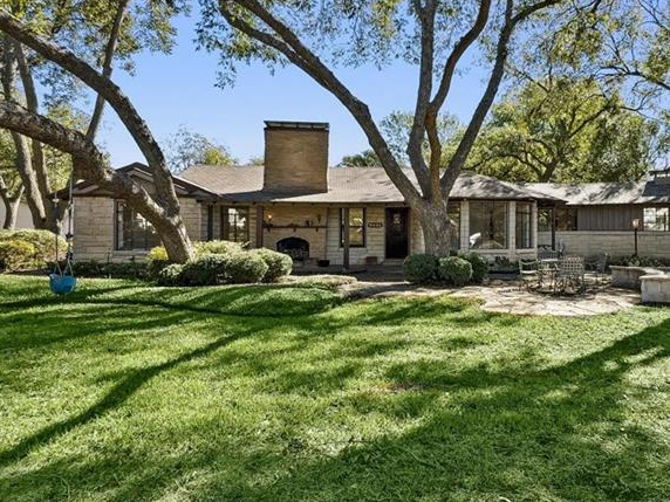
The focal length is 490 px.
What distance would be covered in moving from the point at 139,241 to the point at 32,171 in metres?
7.02

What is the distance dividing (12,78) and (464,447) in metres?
19.9

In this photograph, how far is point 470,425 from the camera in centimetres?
405

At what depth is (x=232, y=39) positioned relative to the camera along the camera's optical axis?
43.2 ft

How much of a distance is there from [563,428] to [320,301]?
20.3 feet

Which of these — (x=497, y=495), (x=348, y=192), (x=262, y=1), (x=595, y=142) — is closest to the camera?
(x=497, y=495)

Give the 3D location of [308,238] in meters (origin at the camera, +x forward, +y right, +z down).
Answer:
(18.58, -0.80, -0.52)

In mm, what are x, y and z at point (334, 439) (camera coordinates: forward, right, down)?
(3936, 36, 1450)

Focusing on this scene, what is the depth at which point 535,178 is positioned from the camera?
2911 cm

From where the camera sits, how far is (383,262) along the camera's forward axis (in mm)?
18782

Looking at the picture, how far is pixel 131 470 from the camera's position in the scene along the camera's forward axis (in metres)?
3.59

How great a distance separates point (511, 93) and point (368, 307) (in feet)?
56.4

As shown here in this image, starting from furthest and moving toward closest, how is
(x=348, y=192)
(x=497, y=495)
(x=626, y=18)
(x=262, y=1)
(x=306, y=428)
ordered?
(x=348, y=192), (x=626, y=18), (x=262, y=1), (x=306, y=428), (x=497, y=495)

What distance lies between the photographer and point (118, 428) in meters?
4.33

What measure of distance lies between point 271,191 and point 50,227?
8.38 m

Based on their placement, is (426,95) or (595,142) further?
(595,142)

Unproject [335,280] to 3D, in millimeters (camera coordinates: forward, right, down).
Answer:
(12853, 133, 725)

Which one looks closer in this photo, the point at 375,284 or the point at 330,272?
the point at 375,284

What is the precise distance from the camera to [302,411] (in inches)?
179

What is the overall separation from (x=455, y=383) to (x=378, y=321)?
321 centimetres

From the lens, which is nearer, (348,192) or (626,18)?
(626,18)

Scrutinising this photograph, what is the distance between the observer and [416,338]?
7.10 metres

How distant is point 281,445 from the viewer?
3886 mm
